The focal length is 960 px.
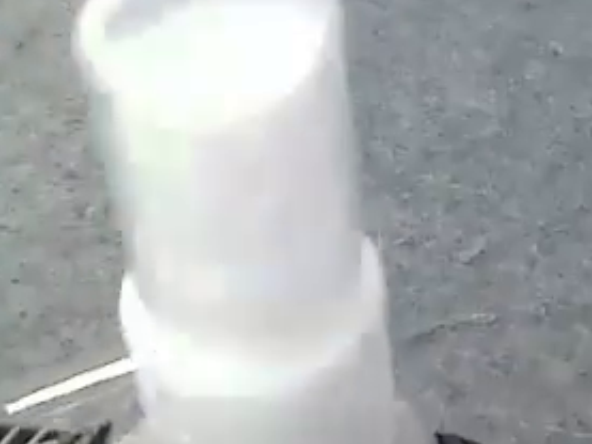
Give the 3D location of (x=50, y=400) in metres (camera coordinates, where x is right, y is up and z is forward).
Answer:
(-0.097, -0.071, 0.379)

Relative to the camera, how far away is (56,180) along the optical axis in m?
0.441

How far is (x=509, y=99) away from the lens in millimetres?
481

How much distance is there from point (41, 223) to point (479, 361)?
0.198 m

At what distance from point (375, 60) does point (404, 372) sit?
0.604 ft

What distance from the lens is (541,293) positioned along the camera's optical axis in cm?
40.6

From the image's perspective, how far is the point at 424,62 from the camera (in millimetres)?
496

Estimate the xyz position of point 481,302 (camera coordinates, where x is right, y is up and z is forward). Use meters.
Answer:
(0.078, -0.034, 0.402)

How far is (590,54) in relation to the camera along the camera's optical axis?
0.505 metres

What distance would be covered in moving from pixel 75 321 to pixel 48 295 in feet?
0.060

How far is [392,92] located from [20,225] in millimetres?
189

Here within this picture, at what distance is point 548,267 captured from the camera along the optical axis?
1.361 ft

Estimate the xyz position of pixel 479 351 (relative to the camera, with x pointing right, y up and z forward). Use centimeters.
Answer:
(7.4, -5.2, 38.6)

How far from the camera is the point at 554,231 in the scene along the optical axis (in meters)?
0.429

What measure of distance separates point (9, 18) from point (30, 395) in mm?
221

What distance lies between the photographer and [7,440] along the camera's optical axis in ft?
0.571

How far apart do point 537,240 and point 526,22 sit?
148mm

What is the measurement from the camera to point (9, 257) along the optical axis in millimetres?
415
